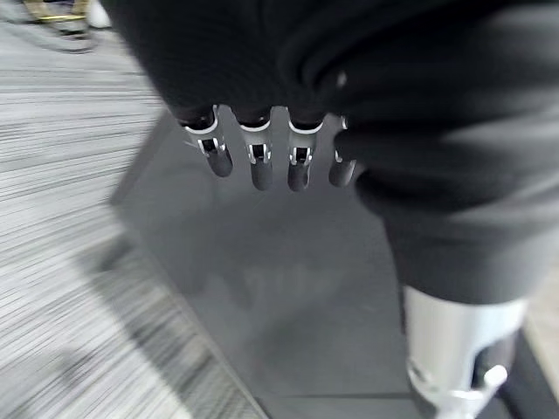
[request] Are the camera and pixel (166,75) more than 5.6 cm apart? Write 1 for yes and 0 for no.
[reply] 1
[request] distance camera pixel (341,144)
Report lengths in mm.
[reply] Roughly 74 mm.
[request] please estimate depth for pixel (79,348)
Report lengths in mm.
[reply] Roughly 452 mm.
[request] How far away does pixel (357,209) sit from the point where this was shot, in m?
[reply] Roughly 0.236 m.
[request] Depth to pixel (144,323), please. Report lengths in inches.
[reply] Roughly 21.1 in.
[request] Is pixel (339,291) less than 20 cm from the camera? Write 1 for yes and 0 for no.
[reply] 0
